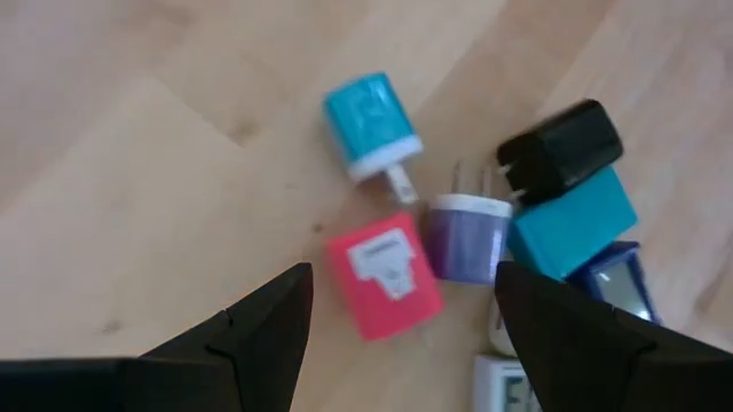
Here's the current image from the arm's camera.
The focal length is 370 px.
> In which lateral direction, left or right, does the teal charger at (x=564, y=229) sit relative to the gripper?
Pretty sure it's right.
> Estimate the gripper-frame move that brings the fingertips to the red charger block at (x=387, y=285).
The red charger block at (x=387, y=285) is 0.4 centimetres to the left, 1.4 centimetres down and 1.7 centimetres forward.
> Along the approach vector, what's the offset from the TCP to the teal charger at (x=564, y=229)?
That'd be 6.0 centimetres.
